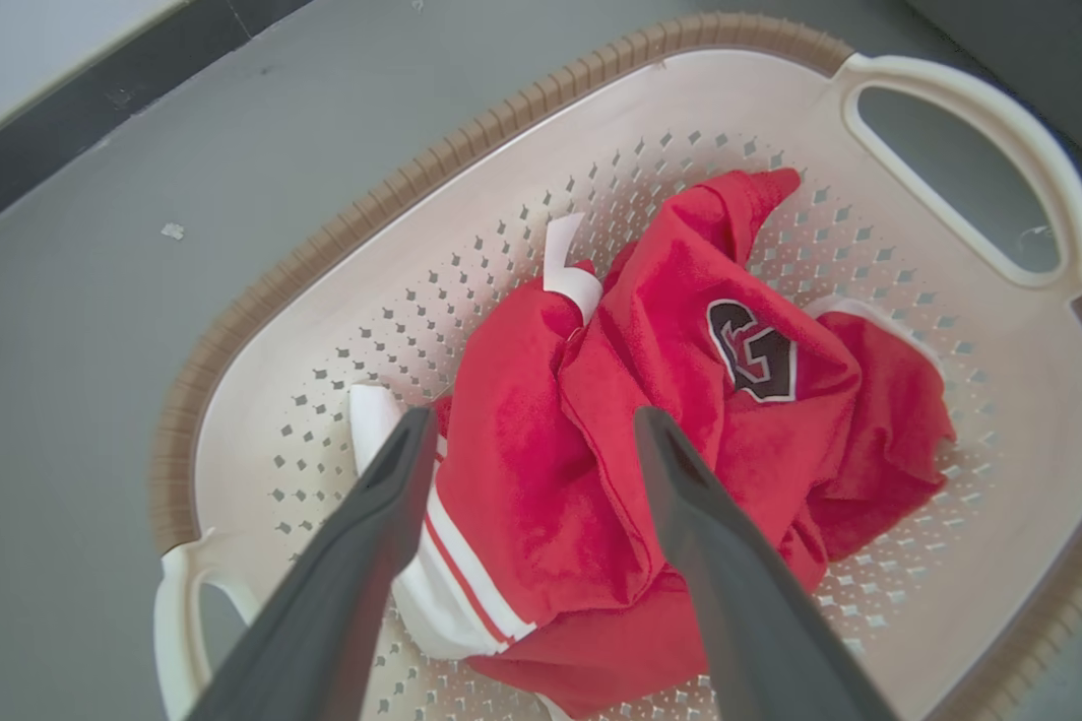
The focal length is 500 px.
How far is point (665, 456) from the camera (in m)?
0.088
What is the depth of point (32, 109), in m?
0.317
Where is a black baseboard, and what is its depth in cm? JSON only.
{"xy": [206, 28], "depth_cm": 35.1}
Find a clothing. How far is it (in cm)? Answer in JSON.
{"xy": [541, 590], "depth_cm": 18.0}
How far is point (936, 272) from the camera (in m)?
0.195
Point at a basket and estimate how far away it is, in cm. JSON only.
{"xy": [712, 94], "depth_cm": 20.3}
